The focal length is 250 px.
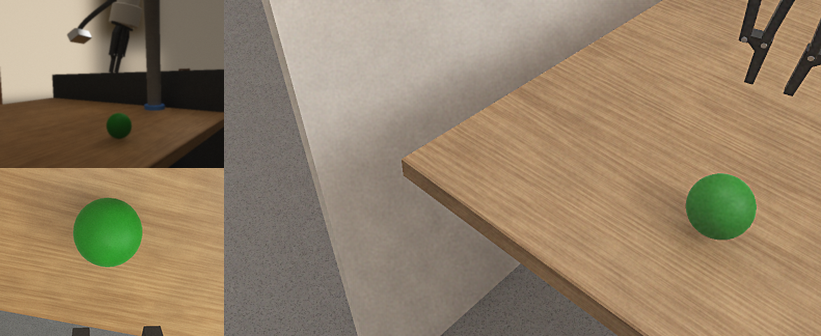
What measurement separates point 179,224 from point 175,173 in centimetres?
5.5

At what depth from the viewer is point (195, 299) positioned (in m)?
0.332

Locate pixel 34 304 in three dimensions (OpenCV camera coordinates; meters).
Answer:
(-0.100, 0.068, 0.318)

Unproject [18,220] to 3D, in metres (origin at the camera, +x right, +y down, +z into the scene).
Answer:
(-0.102, -0.034, 0.267)

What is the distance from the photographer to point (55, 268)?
0.974ft

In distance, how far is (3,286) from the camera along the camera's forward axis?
11.91 inches

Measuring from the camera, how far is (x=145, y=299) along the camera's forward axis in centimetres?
32.7

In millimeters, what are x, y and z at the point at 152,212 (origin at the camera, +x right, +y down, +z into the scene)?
(43, -43, 275)

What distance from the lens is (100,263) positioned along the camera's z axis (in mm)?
230

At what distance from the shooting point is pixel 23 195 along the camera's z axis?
255 millimetres

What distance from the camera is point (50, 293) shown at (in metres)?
0.313

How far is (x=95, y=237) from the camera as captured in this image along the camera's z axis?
21.4cm

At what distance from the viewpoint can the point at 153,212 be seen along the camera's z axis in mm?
275
